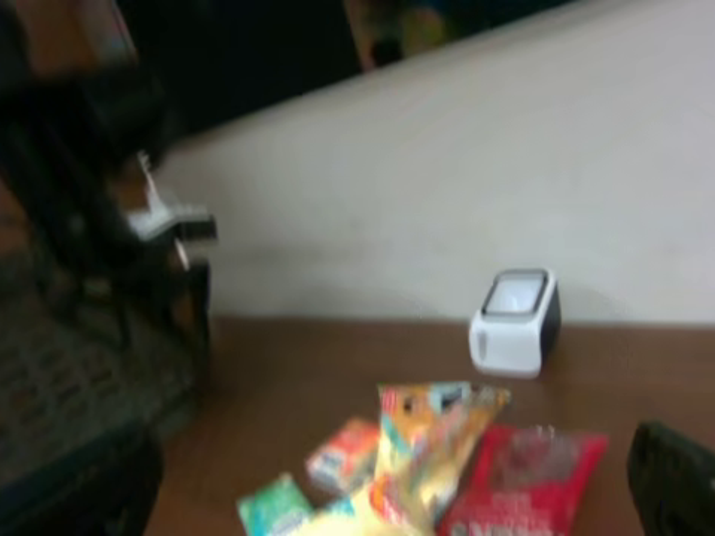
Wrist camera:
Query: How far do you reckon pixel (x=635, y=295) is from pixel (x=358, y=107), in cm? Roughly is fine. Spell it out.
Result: forty-six centimetres
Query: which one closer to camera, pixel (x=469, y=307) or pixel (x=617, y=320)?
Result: pixel (x=617, y=320)
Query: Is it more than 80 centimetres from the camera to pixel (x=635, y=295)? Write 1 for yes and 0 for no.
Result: 0
